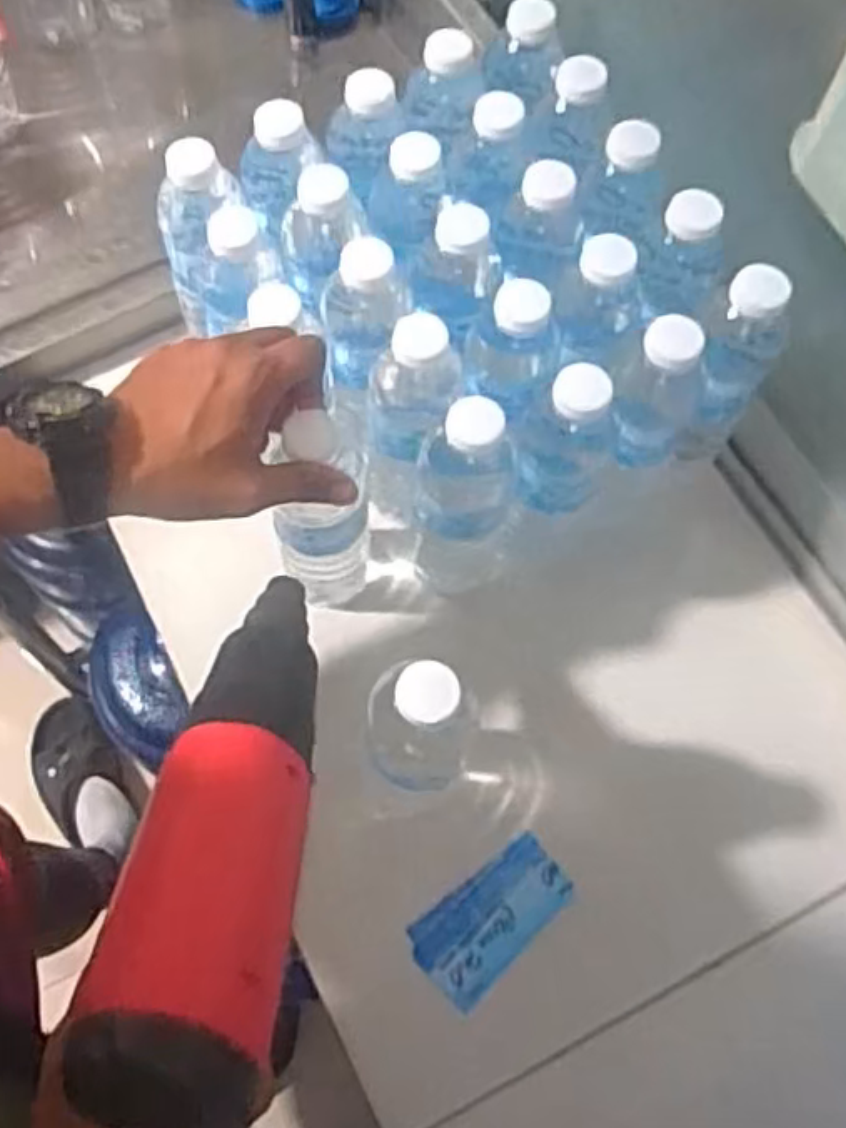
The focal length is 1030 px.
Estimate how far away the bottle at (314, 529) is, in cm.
65.2
